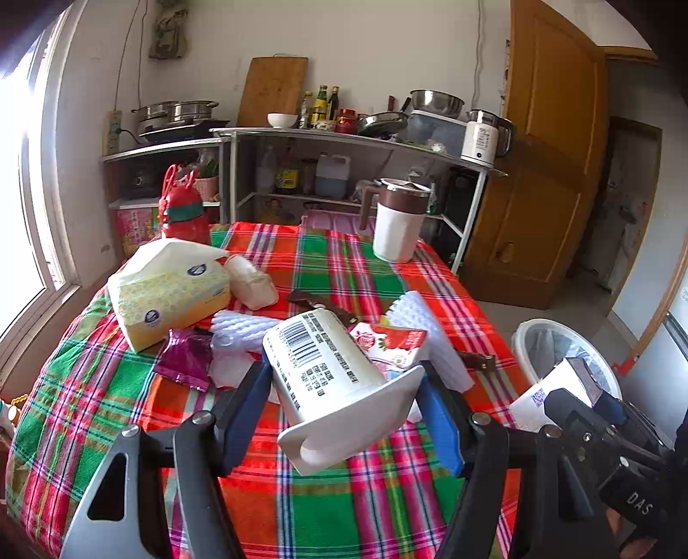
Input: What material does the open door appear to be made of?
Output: The open door appears to be made of wood.
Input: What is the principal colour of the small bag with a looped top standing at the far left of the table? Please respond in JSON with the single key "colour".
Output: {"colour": "red"}
Input: Who is nearer to the camera, the purple wrapper at x=185, y=357 or the plaid desk at x=326, y=507? Answer in JSON.
Output: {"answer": "plaid desk"}
Input: how far is it the plaid desk at x=326, y=507 to the purple wrapper at x=185, y=357
(in cm) Answer in JSON.
Output: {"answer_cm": 16.6}
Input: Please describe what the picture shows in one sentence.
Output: A gripper holds a white container above a cluttered table with a plaid covering, while shelves of kitchenware and an open door stand in the background.
Input: Which is nearest the camera out of the white cup at x=331, y=379 and the yellow tissue pack at x=171, y=293? Answer in JSON.
Output: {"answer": "white cup"}
Input: Compute the depth of the spot at x=394, y=344 in camera coordinates. (in cm) Answer in JSON.
Output: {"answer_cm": 22.2}
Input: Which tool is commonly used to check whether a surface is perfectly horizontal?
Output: A spirit level
